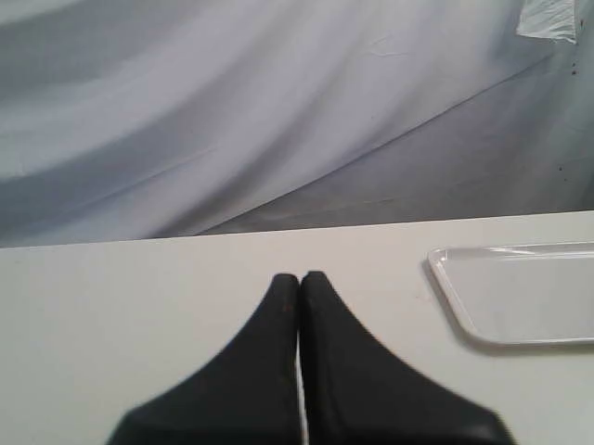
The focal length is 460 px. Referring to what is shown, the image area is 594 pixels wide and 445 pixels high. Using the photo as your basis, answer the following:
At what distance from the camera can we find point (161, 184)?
112.4 centimetres

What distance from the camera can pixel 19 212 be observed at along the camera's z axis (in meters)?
1.110

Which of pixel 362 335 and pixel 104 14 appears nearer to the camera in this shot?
pixel 362 335

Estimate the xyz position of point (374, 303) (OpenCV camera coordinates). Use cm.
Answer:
(8.8, 11.5, 51.2)

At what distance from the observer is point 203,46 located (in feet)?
3.370

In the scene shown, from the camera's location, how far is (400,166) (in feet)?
3.872

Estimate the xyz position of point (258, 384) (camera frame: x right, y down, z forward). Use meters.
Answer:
(-0.005, 0.026, 0.065)

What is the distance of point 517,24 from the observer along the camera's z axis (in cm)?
108.6

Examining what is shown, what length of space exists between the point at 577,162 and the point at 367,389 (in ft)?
4.508

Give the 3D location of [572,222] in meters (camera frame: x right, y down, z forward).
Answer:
(0.401, 0.030, 0.671)

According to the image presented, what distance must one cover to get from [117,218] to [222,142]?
0.325 m

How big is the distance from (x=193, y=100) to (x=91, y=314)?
0.643 m

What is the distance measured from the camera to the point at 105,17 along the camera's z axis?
1005 millimetres

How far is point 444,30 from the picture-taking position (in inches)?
42.54

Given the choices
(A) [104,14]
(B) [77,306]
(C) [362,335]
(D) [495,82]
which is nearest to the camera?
(C) [362,335]

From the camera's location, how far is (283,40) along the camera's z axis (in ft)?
3.399

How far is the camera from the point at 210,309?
0.524 metres

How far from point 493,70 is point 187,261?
899 millimetres

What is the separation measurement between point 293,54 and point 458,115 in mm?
445

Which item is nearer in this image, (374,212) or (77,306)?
(77,306)

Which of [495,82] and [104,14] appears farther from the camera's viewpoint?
[495,82]

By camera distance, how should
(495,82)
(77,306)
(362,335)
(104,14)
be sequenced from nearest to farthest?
(362,335) → (77,306) → (104,14) → (495,82)

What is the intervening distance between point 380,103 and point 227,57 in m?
0.381
